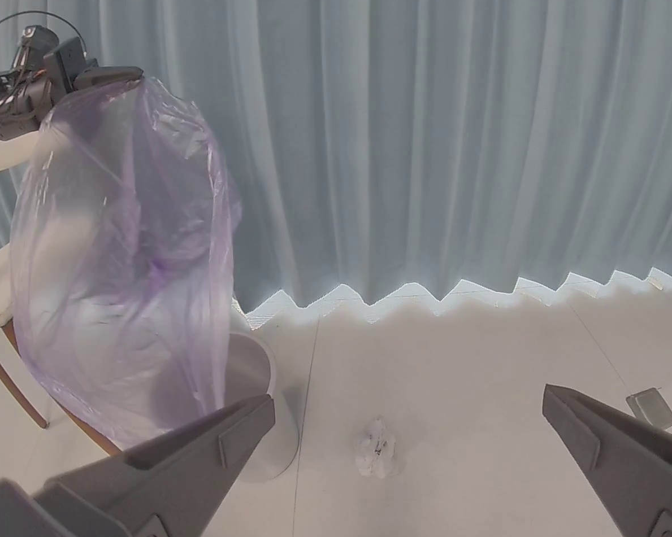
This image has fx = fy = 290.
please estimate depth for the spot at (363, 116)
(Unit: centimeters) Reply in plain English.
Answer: The spot at (363, 116) is at a depth of 54.4 cm.
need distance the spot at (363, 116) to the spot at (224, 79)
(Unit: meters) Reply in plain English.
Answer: A straight line from the spot at (363, 116) to the spot at (224, 79) would be 0.340 m long.
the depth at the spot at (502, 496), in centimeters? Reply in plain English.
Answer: In this image, the depth of the spot at (502, 496) is roughly 38.7 cm.
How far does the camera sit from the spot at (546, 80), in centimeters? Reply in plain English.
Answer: The spot at (546, 80) lies at roughly 43.4 cm from the camera.
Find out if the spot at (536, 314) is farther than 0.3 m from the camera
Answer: yes
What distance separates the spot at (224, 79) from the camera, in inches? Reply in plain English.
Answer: The distance between the lens and the spot at (224, 79) is 23.4 in.
